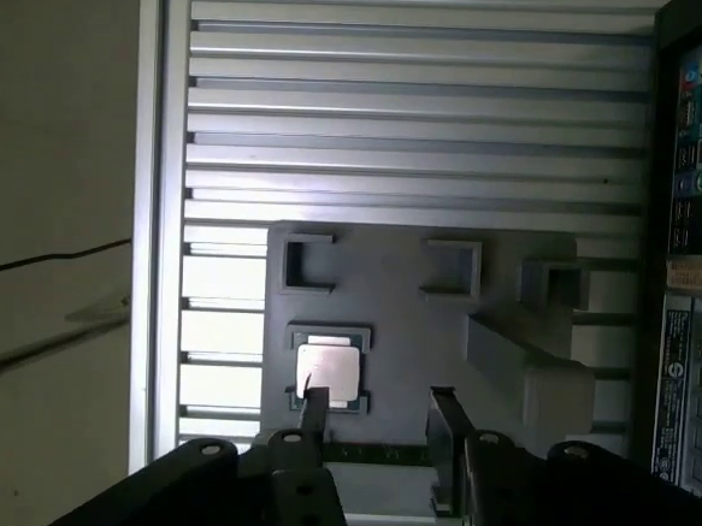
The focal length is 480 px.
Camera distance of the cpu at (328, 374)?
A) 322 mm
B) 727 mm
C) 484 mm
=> A
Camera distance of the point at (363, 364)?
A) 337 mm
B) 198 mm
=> A
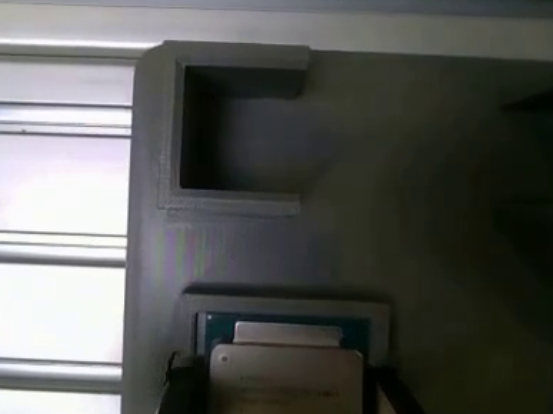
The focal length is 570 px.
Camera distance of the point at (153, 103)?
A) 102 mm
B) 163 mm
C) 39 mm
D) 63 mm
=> B
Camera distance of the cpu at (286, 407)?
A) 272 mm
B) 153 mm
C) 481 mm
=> B
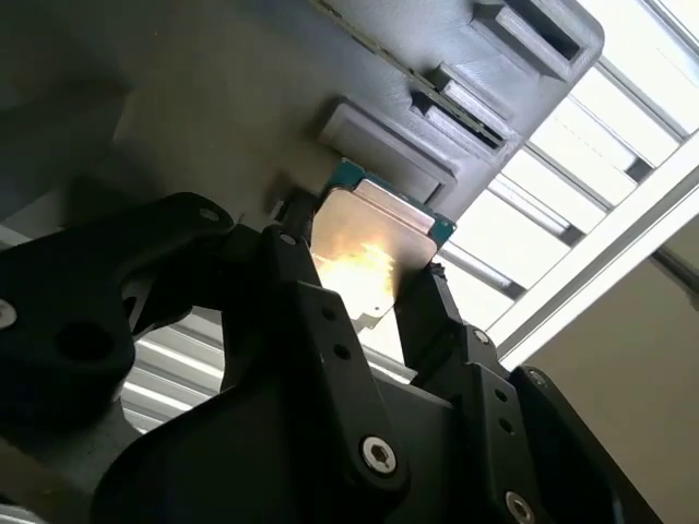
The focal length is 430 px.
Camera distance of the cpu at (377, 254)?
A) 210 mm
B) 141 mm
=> B
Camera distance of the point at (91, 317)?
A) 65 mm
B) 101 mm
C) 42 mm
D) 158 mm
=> A
